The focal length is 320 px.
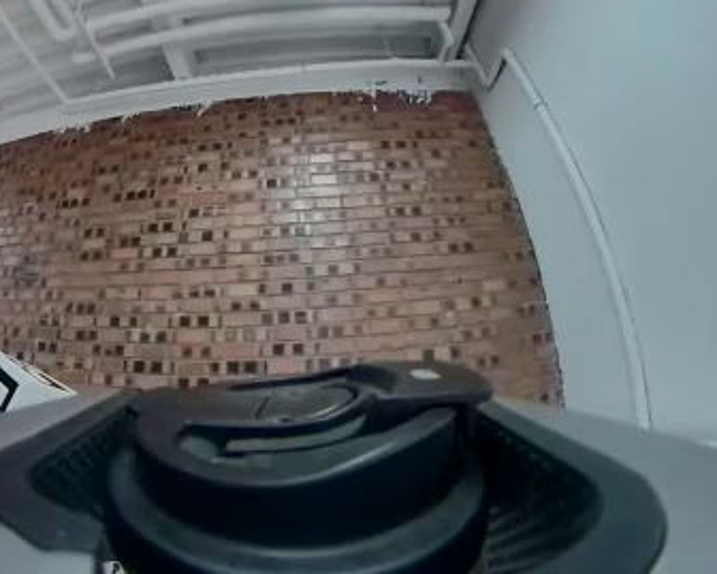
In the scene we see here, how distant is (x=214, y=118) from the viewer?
4.515ft

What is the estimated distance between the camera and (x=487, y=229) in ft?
4.52

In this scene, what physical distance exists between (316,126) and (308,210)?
0.46 meters

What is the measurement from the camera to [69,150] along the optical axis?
1249 millimetres

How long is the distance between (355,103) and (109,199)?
1.32m

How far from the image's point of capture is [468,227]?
136.7 centimetres

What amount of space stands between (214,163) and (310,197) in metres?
0.49

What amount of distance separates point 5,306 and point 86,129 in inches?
42.28

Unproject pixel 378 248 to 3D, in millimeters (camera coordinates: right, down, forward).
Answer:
(83, -153, 1299)

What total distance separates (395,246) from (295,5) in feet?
4.14

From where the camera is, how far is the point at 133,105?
1.34 metres

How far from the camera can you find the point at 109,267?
1.14 m

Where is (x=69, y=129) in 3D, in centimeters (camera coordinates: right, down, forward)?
(-167.0, -88.6, 128.0)

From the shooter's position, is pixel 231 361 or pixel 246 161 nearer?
pixel 231 361

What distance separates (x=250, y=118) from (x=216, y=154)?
0.874 ft

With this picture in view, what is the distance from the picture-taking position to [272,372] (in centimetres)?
113.9

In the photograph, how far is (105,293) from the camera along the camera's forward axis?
3.666ft

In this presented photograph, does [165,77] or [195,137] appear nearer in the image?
[195,137]

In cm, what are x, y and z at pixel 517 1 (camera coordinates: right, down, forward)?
(74.2, -118.0, 102.8)

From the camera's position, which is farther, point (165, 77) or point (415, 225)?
point (165, 77)

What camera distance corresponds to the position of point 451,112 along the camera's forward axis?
1.53 meters
